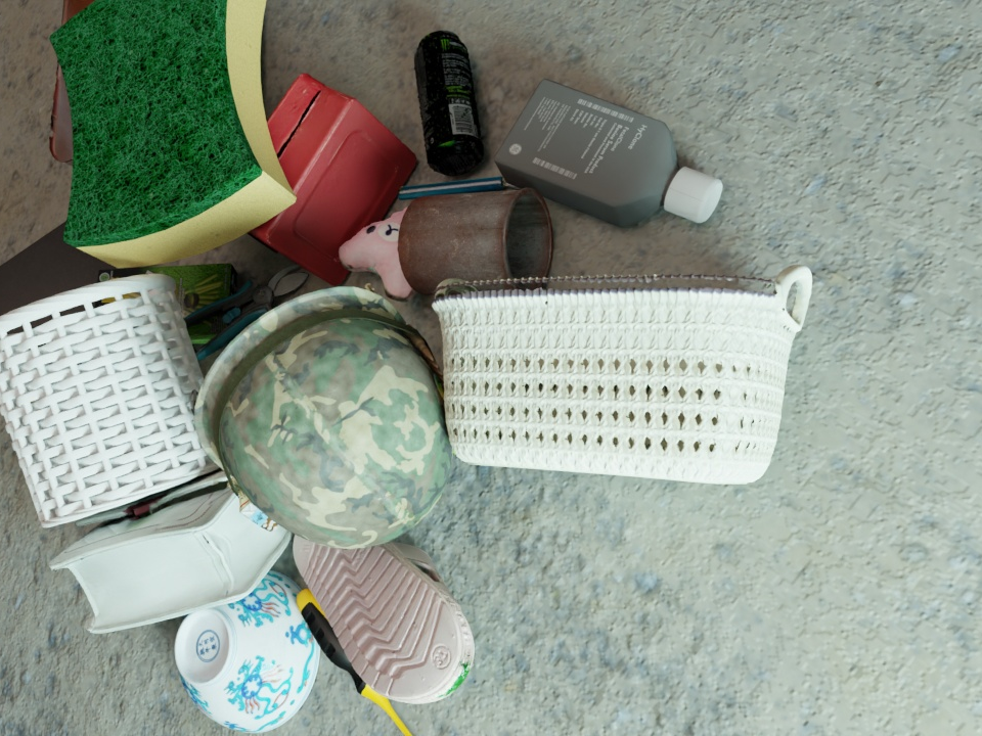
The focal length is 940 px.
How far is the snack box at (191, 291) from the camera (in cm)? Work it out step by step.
Edge pixels: (98, 279), (238, 279)
True span ≈ 14.9 cm
Span in the image = 238 - 98 = 140 px
Depth = focal length · true span / span in the image = 940 · 14.9 / 140 = 100.0 cm
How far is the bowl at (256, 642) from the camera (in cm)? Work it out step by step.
Edge pixels: (188, 693), (309, 629)
True span ≈ 12.2 cm
Span in the image = √((309 - 188)² + (693 - 629)²) = 137 px
Depth = focal length · true span / span in the image = 940 · 12.2 / 137 = 83.7 cm
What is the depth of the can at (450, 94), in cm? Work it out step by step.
Edge pixels: (435, 31), (458, 176)
True span ≈ 13.8 cm
Span in the image = √((458 - 435)² + (176 - 31)²) = 147 px
Depth = focal length · true span / span in the image = 940 · 13.8 / 147 = 88.2 cm
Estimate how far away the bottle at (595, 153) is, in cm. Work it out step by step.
Edge pixels: (514, 123), (717, 205)
True span ≈ 17.8 cm
Span in the image = √((717 - 514)² + (205 - 123)²) = 219 px
Depth = focal length · true span / span in the image = 940 · 17.8 / 219 = 76.4 cm
